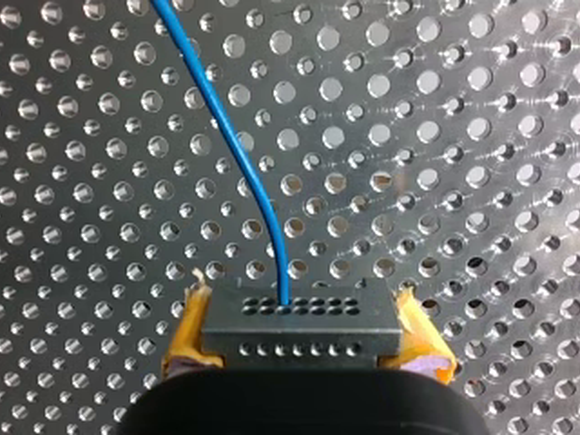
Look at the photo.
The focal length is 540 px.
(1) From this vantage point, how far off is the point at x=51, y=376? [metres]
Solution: 0.293 meters
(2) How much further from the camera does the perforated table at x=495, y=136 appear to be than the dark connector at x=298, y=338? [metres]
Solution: 0.119 meters
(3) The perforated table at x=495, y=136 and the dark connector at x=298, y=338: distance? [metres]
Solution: 0.157 meters
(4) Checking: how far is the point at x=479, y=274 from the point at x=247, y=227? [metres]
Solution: 0.108 meters
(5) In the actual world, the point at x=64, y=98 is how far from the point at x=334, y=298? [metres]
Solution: 0.189 meters
